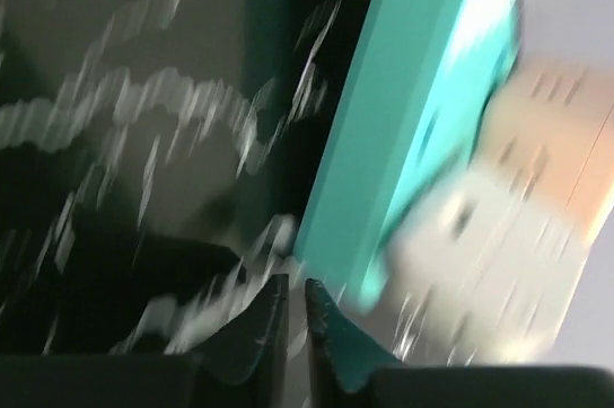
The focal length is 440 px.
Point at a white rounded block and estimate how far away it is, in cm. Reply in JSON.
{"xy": [488, 262], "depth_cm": 14.3}
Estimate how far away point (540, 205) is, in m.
0.157
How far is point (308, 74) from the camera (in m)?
0.154
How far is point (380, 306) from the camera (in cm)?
23.3
